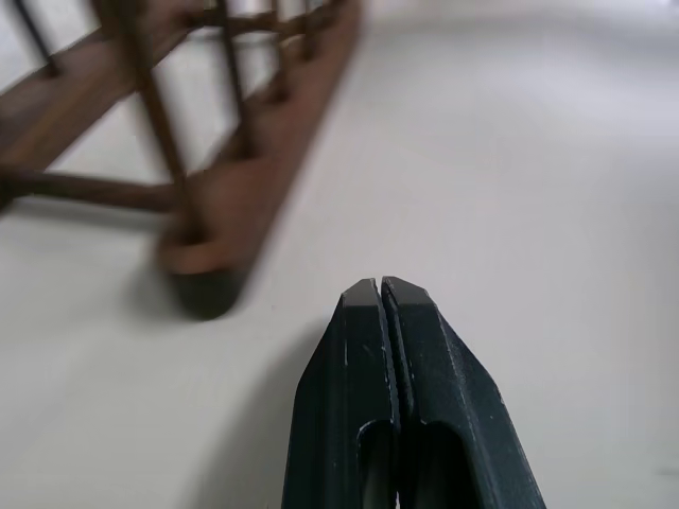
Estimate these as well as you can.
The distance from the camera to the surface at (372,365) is 6.6 centimetres.
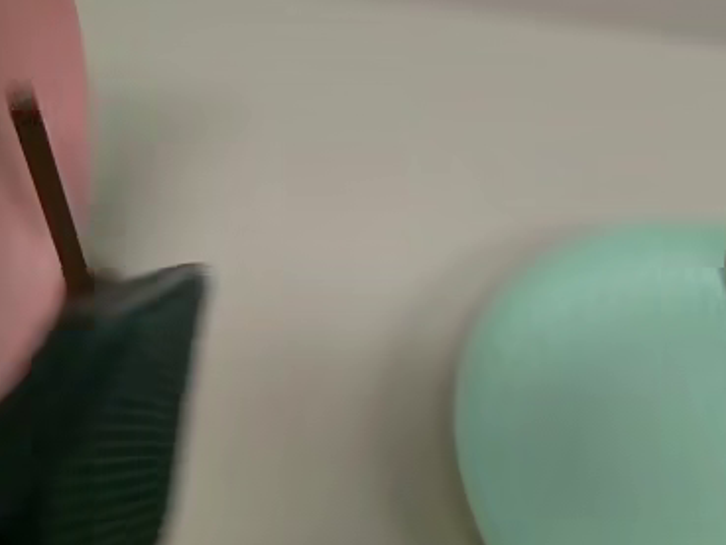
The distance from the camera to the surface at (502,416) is 24.6 centimetres.
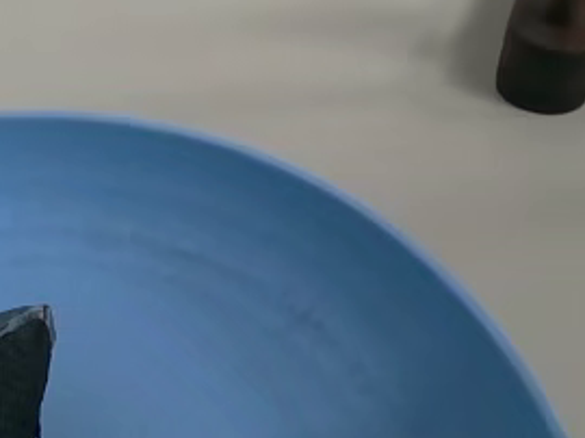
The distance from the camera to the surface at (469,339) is 14.1 centimetres.
